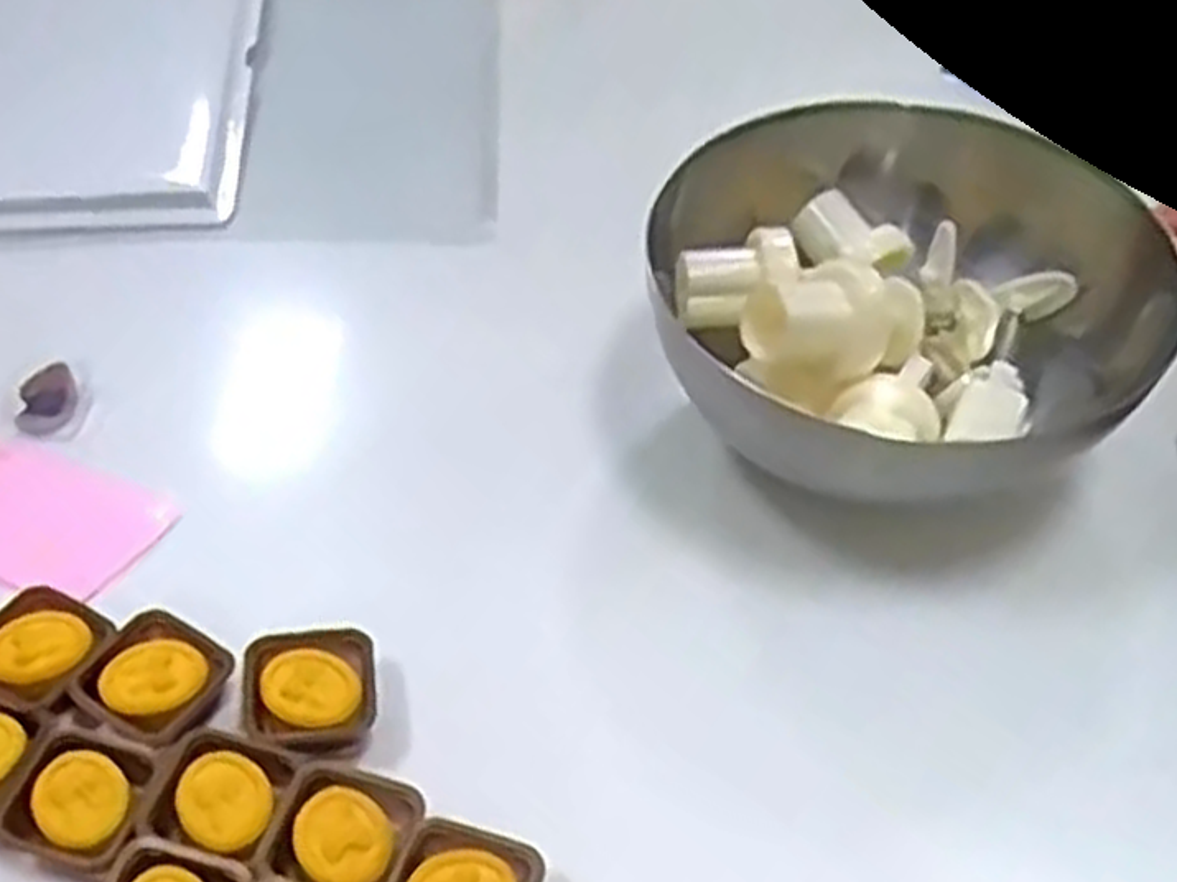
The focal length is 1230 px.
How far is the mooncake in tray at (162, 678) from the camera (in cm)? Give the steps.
Edge pixels: (201, 632), (115, 732)
Physical size ≈ 6.7 cm
Size in the image = √((201 - 115)² + (732 - 632)²) = 132 px
Depth = focal length · physical size / size in the image = 1230 · 6.7 / 132 = 62.4 cm
